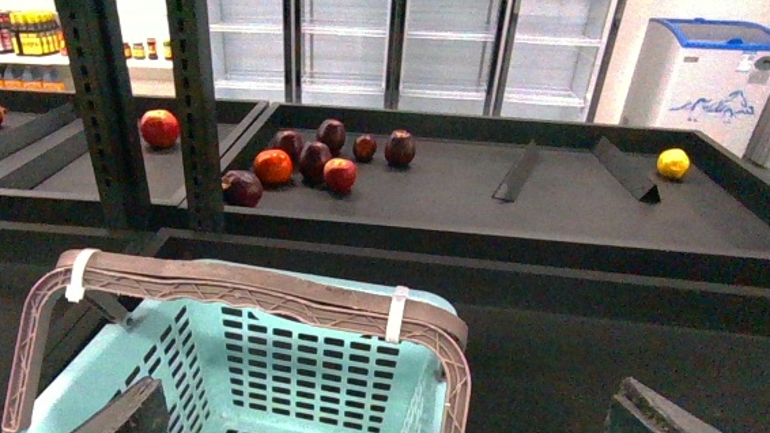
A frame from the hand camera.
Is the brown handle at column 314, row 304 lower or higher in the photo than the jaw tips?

Higher

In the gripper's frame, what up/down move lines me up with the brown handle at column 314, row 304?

Down by 3.9 in

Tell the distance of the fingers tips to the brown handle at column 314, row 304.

Roughly 8.4 in

